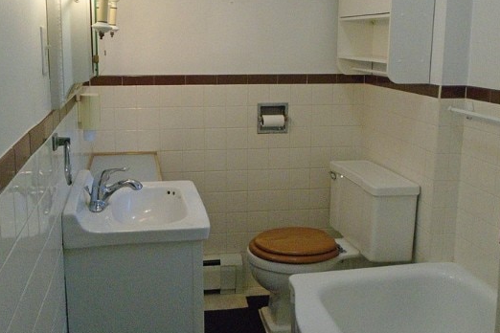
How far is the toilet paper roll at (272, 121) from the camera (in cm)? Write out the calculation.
Edges: (261, 121), (285, 121)
Physical span ≈ 13.1 cm
Span in pixels = 285 − 261 = 24 px
Focal length ≈ 490 px
Depth = focal length × physical span / span in pixels = 490 × 13.1 / 24 = 267.5 cm
